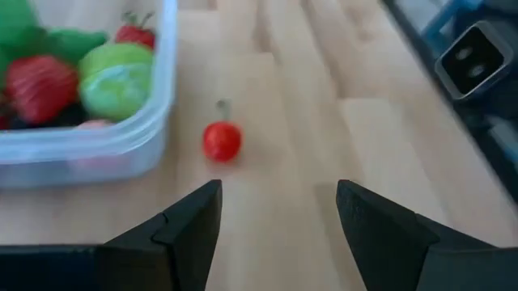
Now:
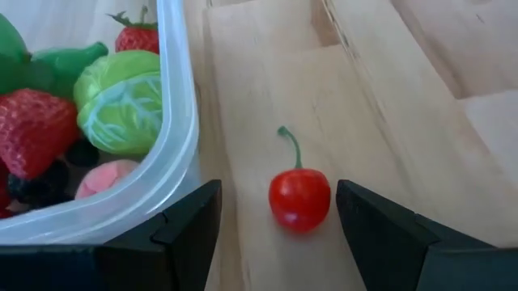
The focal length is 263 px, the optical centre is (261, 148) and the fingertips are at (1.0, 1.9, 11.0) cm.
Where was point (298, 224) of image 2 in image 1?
[218, 156]
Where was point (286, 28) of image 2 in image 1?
[234, 36]
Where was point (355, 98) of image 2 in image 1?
[273, 89]
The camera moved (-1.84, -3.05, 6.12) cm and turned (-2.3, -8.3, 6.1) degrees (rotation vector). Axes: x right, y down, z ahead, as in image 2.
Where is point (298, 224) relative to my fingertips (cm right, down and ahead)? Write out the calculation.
Same point in image 1: (218, 156)
Lens distortion: small
Without the rotation = (218, 156) rotated by (2.3, 8.3, -6.1) degrees = (257, 148)
Shift in y = 148 - 224 = -76 px
Pixels from centre = 148 - 148 = 0 px
Depth = (focal length * move down - pixels from centre * move ahead) / shift = (263 * (-3.05) - 0 * 6.12) / (-76) = (-802.15 - 0) / (-76) = -802.15 / (-76) = 10.6 cm
Right of the camera = (x - centre x) * depth / focal length = (298 - 261) * 10.6 / 263 = 1.5 cm
Down from the camera = (y - centre y) * depth / focal length = (224 - 148) * 10.6 / 263 = 3.1 cm
From the fingertips = (right, down, depth) - fingertips = (1.5, 3.1, 10.6) - (1.0, 1.9, 11.0) = (0.5, 1.2, -0.4) cm
Between the fingers? yes
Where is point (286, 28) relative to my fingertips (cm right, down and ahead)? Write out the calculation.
Same point in image 1: (234, 36)
Lens distortion: small
Without the rotation = (234, 36) rotated by (2.3, 8.3, -6.1) degrees = (260, 26)
Shift in x = 260 - 286 = -26 px
Pixels from centre = 260 - 261 = -1 px
Depth = (focal length * move right - pixels from centre * move ahead) / shift = (263 * (-1.84) - (-1) * 6.12) / (-26) = (-483.92 - (-6.12)) / (-26) = -477.8 / (-26) = 18.4 cm
Right of the camera = (x - centre x) * depth / focal length = (286 - 261) * 18.4 / 263 = 1.7 cm
Down from the camera = (y - centre y) * depth / focal length = (28 - 148) * 18.4 / 263 = -8.4 cm
From the fingertips = (right, down, depth) - fingertips = (1.7, -8.4, 18.4) - (1.0, 1.9, 11.0) = (0.7, -10.3, 7.4) cm
Between the fingers? no
